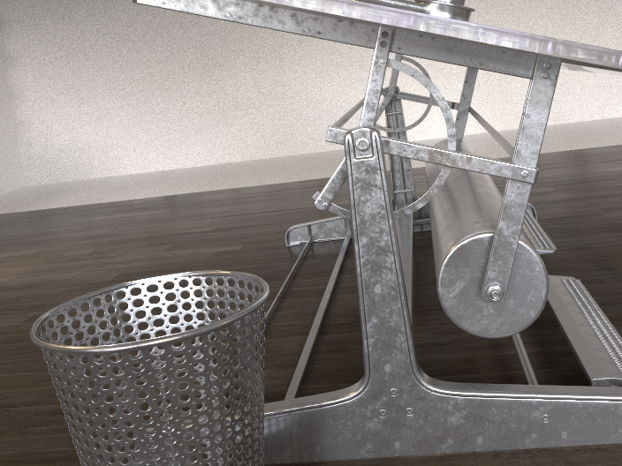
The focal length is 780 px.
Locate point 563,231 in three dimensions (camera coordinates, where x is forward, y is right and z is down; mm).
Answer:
(2796, 897, -6)

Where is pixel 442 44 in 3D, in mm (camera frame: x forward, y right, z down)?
(1311, 224, -321)

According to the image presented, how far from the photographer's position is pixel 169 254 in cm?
329

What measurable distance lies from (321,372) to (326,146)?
4683mm

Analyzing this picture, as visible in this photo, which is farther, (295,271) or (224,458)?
(295,271)

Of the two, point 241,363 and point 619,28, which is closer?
point 241,363

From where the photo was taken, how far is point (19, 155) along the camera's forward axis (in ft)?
22.1

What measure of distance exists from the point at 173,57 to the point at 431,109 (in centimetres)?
217

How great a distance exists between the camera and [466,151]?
101 inches

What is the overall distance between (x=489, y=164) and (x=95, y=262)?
7.74 feet

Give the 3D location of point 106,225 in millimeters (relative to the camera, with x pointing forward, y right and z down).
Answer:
(4218, -1098, -42)

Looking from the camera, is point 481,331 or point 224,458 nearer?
point 224,458

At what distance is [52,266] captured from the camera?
338cm

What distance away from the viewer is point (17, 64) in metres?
6.58

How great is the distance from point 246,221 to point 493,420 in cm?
251

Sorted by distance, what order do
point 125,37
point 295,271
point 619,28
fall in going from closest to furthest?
point 295,271 → point 619,28 → point 125,37

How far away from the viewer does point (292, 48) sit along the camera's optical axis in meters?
6.25

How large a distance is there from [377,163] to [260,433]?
47 centimetres

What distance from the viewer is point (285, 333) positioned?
2.13 m

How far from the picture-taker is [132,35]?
6392mm

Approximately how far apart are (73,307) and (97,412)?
17 centimetres

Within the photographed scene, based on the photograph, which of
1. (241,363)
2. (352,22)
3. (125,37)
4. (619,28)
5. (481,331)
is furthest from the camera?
(125,37)

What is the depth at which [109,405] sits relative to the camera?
41.8 inches
